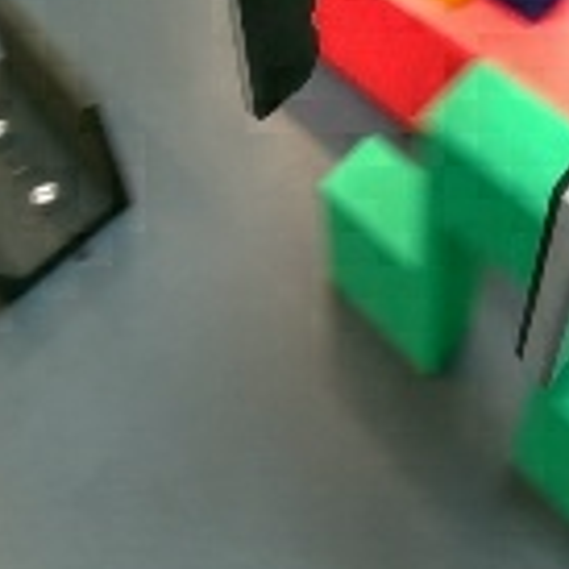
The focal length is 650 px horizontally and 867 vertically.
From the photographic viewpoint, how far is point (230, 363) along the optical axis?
28.1 cm

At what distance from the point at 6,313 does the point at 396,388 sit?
0.178m

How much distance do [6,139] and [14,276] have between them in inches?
2.97

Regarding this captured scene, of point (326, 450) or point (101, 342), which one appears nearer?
point (326, 450)

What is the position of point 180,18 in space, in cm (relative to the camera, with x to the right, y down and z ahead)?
(-6.0, -11.8, 40.1)

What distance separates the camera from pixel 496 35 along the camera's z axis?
0.914ft

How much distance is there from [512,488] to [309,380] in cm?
8.9

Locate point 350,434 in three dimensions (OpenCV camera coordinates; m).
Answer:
(0.027, 0.045, 0.257)

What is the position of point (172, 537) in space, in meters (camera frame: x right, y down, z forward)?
(-0.042, 0.072, 0.247)

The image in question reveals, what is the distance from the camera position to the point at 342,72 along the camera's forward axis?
0.355 m

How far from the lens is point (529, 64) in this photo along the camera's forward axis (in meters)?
0.268

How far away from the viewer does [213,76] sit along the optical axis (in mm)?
373

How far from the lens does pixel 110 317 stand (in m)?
0.301

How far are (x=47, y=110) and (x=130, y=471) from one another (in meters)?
0.162

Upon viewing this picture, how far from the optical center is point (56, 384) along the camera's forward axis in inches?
11.30

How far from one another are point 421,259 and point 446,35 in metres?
0.095

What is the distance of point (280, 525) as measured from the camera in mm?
243

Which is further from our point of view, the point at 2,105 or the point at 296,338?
the point at 2,105

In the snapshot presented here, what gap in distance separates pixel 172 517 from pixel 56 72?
0.522ft

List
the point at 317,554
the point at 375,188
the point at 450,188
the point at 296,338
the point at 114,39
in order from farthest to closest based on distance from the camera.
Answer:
1. the point at 114,39
2. the point at 296,338
3. the point at 375,188
4. the point at 317,554
5. the point at 450,188

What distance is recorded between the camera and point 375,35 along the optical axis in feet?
1.043

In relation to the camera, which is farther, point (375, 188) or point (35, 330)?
point (35, 330)

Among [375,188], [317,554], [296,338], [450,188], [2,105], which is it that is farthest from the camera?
[2,105]
